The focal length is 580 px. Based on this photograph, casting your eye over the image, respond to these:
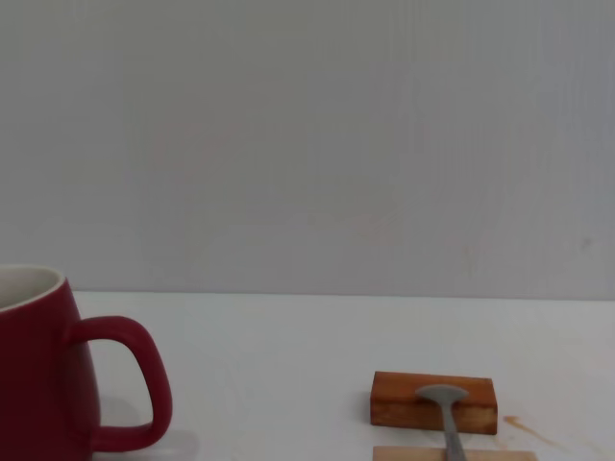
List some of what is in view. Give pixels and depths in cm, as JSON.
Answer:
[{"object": "pink spoon", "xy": [442, 398], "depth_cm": 29.0}, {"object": "red cup", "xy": [58, 376], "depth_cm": 23.6}]

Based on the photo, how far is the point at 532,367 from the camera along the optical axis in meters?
0.351

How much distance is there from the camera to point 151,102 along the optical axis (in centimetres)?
44.5

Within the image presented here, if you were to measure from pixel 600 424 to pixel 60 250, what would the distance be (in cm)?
42.1

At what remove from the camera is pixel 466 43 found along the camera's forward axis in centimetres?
40.6

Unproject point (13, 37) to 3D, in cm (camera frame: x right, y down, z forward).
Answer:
(-22.7, -14.7, 44.4)

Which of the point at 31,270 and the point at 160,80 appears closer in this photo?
the point at 31,270

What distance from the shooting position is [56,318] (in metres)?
0.234

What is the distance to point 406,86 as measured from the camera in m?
0.420

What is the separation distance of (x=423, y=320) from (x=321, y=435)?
0.524ft

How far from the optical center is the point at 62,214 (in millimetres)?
487

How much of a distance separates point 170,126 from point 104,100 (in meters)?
0.054

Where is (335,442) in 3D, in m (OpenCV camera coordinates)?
(0.011, 0.102, 0.284)

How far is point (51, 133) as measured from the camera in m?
0.464

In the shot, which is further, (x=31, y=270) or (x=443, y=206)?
(x=443, y=206)

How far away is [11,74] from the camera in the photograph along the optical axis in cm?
45.4

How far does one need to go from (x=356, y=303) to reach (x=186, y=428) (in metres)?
0.196
